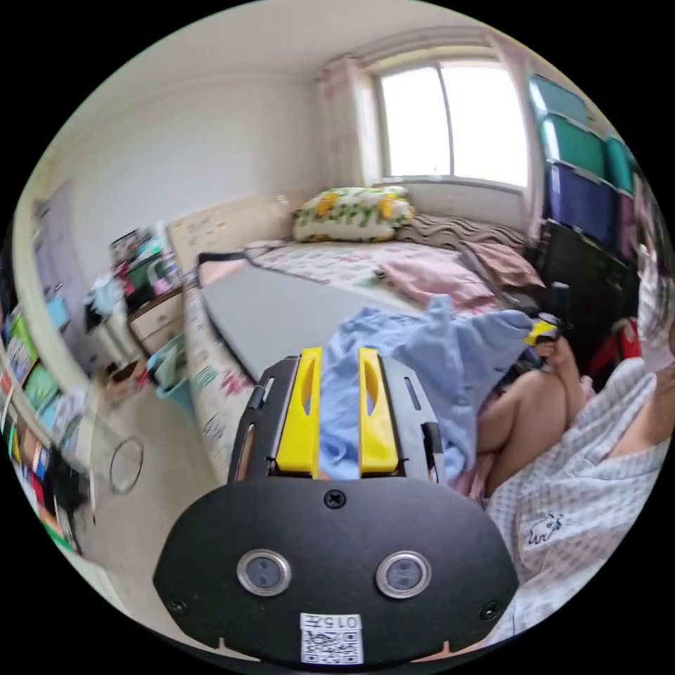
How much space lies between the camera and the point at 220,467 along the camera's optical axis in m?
0.262

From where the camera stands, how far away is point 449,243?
1.139 meters

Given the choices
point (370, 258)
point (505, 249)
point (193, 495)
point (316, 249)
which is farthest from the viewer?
point (316, 249)

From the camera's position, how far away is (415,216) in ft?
4.359

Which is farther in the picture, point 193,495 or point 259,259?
point 259,259

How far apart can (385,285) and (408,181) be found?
147.2 centimetres

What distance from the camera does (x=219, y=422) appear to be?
1.062 feet

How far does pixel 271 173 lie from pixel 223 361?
2.220 m

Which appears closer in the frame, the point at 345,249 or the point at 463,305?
the point at 463,305

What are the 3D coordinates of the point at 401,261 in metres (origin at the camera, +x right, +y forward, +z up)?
(0.239, 0.712, 0.324)

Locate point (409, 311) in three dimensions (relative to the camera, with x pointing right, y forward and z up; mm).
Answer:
(201, 552, 94)

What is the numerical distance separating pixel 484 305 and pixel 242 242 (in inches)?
80.01

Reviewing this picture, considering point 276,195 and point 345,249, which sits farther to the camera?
point 276,195

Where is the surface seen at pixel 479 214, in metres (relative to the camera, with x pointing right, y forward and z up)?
(1.074, 1.107, 1.007)

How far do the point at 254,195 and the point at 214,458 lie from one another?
7.486 ft

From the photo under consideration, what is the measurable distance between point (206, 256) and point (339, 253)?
94.0cm

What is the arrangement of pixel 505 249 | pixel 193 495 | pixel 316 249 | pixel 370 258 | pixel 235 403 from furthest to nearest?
pixel 316 249
pixel 370 258
pixel 505 249
pixel 193 495
pixel 235 403

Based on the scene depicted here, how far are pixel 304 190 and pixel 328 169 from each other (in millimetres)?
373

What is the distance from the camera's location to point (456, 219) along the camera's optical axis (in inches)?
46.12

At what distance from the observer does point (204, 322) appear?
695 mm

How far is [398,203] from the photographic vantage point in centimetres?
121.9

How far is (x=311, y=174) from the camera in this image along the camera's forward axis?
1831 mm

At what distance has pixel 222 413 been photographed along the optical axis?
33.8 centimetres
